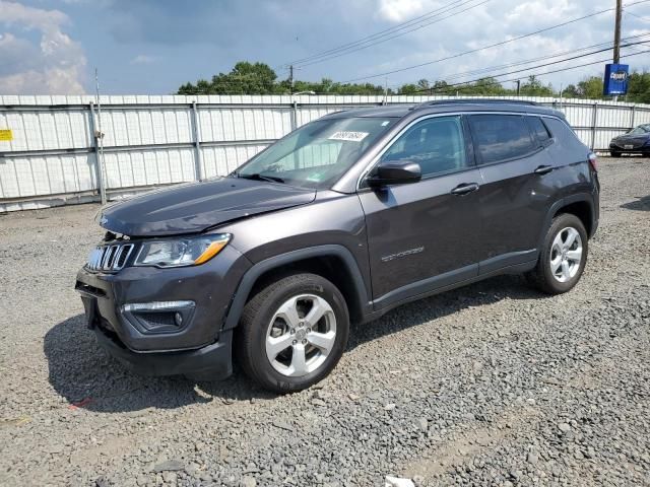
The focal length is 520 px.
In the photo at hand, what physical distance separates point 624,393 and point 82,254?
21.4 feet

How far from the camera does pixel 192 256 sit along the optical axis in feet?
9.53

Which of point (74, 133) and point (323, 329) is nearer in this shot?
point (323, 329)

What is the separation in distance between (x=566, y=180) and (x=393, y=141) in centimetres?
203

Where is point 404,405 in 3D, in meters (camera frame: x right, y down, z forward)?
(0.48, 0.97, 3.12)

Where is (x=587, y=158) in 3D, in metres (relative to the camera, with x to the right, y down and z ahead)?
(2.55, -0.82, 5.05)

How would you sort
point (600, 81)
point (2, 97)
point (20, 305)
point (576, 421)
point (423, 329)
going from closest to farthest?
point (576, 421) → point (423, 329) → point (20, 305) → point (2, 97) → point (600, 81)

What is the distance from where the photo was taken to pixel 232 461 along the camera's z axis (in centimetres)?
266

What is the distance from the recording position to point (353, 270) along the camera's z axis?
3398 millimetres

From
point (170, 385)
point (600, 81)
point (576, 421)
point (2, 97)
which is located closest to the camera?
point (576, 421)

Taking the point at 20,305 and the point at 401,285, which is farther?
the point at 20,305

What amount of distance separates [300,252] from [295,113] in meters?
11.9

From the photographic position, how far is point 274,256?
10.1ft

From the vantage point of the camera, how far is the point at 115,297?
2924 millimetres

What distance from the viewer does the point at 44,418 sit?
10.2 ft

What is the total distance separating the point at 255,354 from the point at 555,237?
3.10m

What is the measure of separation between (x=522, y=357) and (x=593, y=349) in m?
0.55

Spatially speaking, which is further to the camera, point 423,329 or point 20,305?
point 20,305

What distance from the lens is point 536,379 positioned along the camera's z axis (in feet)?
11.0

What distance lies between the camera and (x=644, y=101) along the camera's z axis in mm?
54906

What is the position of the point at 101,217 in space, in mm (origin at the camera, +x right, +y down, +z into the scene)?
(-1497, -173, 3475)

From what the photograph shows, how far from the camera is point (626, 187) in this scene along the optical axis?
484 inches

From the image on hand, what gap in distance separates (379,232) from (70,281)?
3.97 meters
